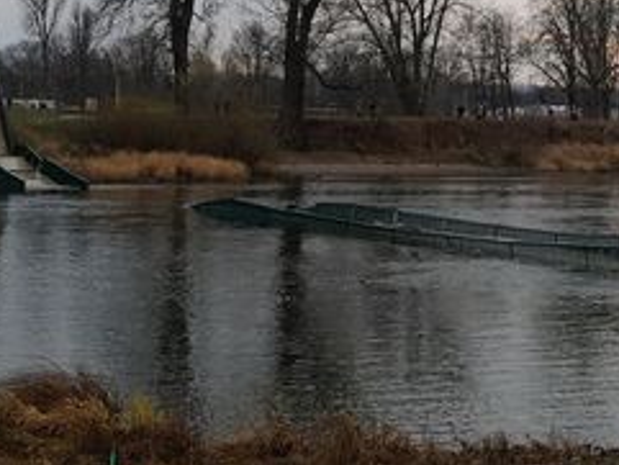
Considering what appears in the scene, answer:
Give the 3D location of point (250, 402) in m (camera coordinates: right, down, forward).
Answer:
(-0.59, 1.72, 14.11)

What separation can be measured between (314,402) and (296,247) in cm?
1723

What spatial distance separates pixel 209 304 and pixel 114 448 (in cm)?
1101

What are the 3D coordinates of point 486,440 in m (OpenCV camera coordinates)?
(1.44, 1.68, 11.05)

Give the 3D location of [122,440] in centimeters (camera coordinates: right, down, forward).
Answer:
(-143, 159, 1070)

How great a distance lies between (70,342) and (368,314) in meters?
4.73

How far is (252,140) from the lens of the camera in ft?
214

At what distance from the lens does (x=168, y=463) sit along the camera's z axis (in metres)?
10.1

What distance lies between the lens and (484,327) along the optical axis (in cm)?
1924

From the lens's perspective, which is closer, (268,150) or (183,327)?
(183,327)

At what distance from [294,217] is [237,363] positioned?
71.2 feet

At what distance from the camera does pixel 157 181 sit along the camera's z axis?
59.1 m

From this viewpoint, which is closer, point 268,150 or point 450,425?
point 450,425

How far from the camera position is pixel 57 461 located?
10.3 meters

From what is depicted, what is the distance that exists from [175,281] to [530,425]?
12.4 meters

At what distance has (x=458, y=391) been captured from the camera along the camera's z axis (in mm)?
14677

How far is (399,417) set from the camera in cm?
1332

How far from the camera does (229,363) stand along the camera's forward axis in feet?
53.7

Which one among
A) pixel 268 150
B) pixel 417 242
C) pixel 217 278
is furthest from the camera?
pixel 268 150

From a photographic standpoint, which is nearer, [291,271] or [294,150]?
[291,271]

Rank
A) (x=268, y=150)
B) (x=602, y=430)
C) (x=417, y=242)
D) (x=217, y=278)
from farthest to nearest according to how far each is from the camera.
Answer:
1. (x=268, y=150)
2. (x=417, y=242)
3. (x=217, y=278)
4. (x=602, y=430)

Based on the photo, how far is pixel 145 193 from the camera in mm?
51777

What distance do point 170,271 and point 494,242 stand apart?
8.02 meters
